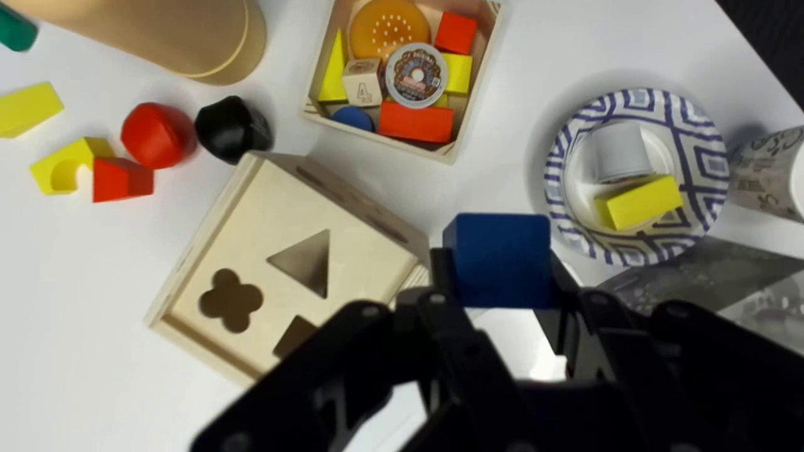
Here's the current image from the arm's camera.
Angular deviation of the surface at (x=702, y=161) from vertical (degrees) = 39
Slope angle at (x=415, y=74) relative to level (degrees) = 21
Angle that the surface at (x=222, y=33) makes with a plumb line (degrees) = 1
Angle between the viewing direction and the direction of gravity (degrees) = 8
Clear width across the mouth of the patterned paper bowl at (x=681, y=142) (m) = 0.137
